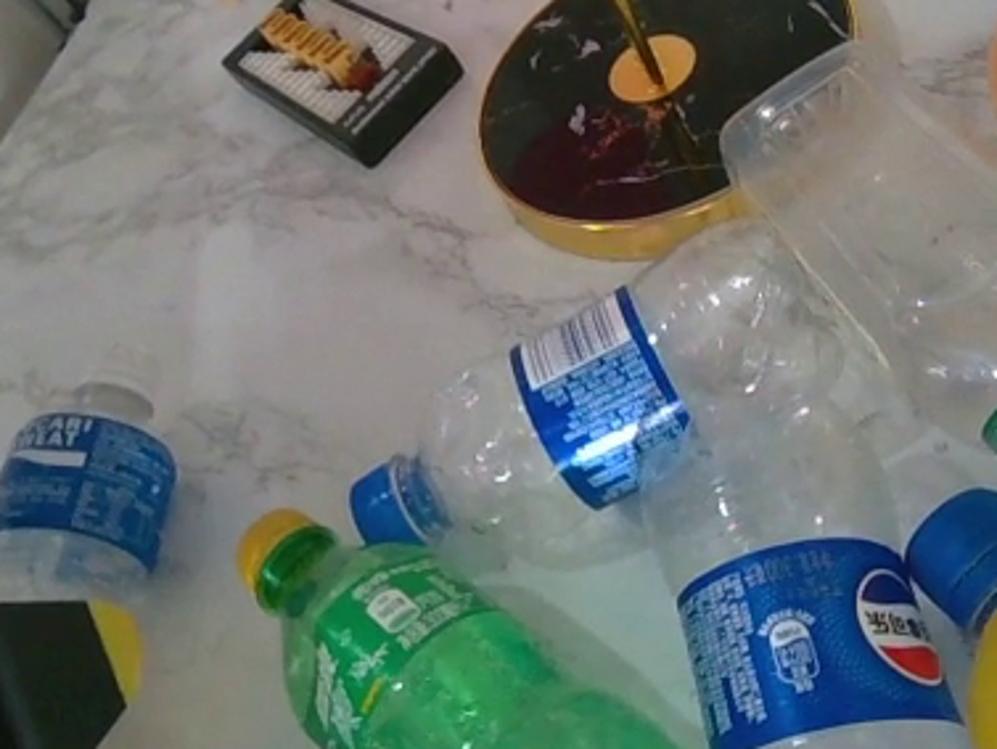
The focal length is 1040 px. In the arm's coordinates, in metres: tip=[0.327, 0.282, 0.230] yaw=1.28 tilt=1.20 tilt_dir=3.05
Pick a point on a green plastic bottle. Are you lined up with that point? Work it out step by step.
Green plastic bottle: pixel (456, 705)
Spot straight below the gripper: below the picture
Offset right in the picture ≈ -0.081 m
Offset up in the picture ≈ 0.053 m
Picture right, in the arm's axes = (cos(yaw), sin(yaw)) = (cos(1.28), sin(1.28)) = (0.287, 0.958)
Picture up, in the arm's axes = (-sin(yaw), cos(yaw)) = (-0.958, 0.287)
Move = offset right · picture right + offset up · picture up = -0.081 · (0.287, 0.958) + 0.053 · (-0.958, 0.287) = (-0.074, -0.062) m
New position = tip + move = (0.327, 0.282) + (-0.074, -0.062) = (0.253, 0.220) m
Distance to move = √((-0.074)² + (-0.062)²) = 0.097 m
Lined up (within 0.02 m)? 0.097 ≥ 0.02, so no
